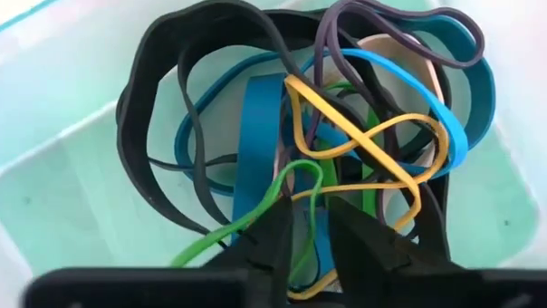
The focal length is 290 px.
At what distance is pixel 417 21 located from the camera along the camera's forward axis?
12.8 cm

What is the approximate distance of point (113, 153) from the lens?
0.144m

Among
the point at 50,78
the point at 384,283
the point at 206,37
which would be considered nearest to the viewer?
the point at 384,283

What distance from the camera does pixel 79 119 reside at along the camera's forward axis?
14.3cm

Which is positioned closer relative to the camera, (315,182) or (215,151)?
(315,182)

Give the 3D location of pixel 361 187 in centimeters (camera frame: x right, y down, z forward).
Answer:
(3.4, 1.3, 11.3)

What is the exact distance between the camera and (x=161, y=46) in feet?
0.343

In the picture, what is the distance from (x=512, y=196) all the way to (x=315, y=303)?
12.0 centimetres

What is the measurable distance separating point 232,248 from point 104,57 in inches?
4.86

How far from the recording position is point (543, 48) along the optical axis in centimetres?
14.8

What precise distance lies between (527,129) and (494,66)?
0.038m

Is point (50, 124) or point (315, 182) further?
point (50, 124)

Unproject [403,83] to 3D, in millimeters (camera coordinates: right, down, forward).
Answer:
(62, -34, 140)

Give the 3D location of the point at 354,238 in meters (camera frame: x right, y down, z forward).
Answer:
(0.021, 0.022, 0.077)

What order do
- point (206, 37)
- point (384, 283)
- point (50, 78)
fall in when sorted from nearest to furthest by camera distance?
point (384, 283) < point (206, 37) < point (50, 78)

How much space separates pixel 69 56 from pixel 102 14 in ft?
0.084

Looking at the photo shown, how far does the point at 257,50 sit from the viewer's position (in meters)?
0.140

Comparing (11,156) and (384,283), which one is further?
(11,156)

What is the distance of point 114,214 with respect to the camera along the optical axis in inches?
5.70

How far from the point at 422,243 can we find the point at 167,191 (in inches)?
4.54

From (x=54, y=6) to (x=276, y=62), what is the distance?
10.7cm

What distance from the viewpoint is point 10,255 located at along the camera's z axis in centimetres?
14.4

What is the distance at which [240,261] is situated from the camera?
0.199 feet
